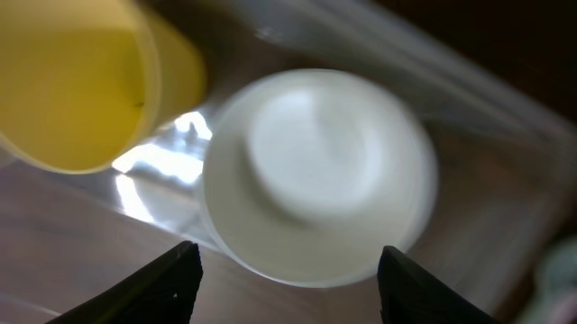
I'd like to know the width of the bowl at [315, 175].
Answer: ~17.9cm.
